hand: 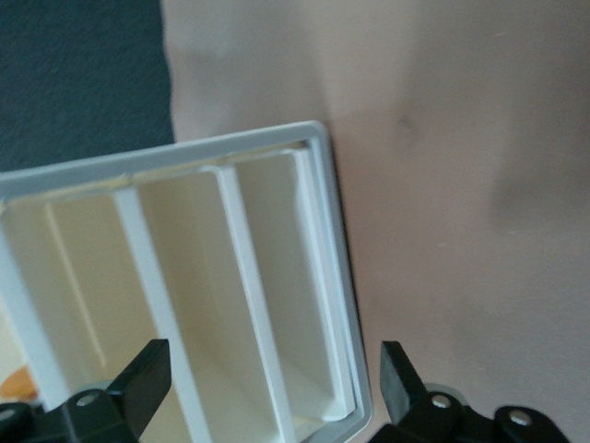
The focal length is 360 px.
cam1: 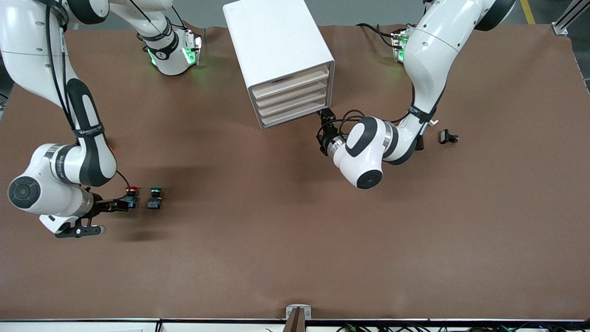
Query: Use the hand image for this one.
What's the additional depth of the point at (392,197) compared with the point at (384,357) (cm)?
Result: About 10.8 cm.
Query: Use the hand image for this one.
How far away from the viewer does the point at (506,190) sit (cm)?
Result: About 18.2 cm.
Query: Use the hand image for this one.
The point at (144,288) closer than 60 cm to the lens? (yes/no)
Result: Yes.
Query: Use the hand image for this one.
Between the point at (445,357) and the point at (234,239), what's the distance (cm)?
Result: About 17.0 cm.
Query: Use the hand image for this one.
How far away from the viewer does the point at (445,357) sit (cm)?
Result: About 24.7 cm.
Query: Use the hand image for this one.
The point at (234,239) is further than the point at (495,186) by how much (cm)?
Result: About 7.5 cm.
